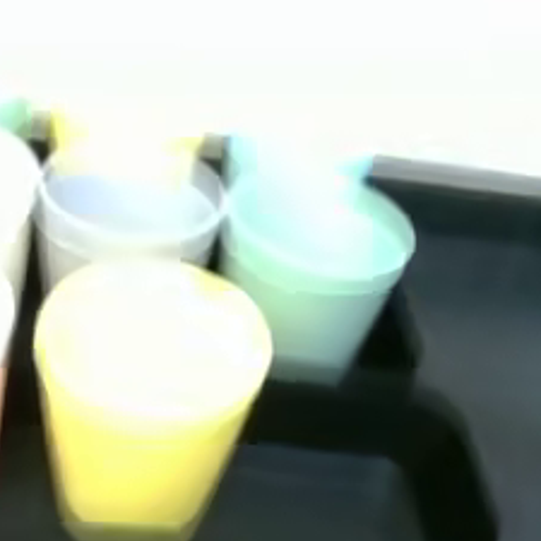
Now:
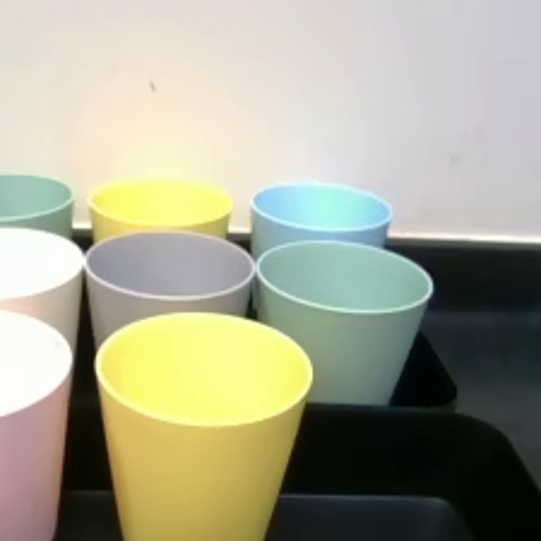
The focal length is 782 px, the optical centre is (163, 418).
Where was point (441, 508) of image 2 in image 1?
[391, 474]
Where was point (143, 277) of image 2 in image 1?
[102, 207]
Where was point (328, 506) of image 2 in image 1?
[276, 467]
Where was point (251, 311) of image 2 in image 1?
[216, 253]
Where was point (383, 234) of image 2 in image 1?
[366, 171]
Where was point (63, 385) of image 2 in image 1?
[3, 351]
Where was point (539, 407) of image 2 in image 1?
[501, 362]
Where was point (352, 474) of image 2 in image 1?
[302, 434]
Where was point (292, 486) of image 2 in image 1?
[240, 440]
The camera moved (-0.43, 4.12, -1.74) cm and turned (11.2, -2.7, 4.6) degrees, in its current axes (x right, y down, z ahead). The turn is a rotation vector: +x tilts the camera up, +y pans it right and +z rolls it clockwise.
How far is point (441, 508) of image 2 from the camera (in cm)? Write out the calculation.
In image 1: (391, 474)
Lens distortion: small
Without the rotation = (391, 474) rotated by (-11.2, 2.7, -4.6) degrees = (450, 613)
Shift in y = 613 - 508 = 105 px
Pixels from centre = 613 - 418 = 195 px
Depth = (focal length · move down - pixels from centre · move ahead) / shift = (782 · 4.12 - 195 · (-1.74)) / 105 = (3221.84 - (-339.3)) / 105 = 3561.14 / 105 = 33.9 cm
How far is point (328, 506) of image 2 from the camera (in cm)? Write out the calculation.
In image 1: (276, 467)
Lens distortion: small
Without the rotation = (276, 467) rotated by (-11.2, 2.7, -4.6) degrees = (328, 614)
Shift in y = 614 - 506 = 108 px
Pixels from centre = 614 - 418 = 196 px
Depth = (focal length · move down - pixels from centre · move ahead) / shift = (782 · 4.12 - 196 · (-1.74)) / 108 = (3221.84 - (-341.04)) / 108 = 3562.88 / 108 = 33.0 cm
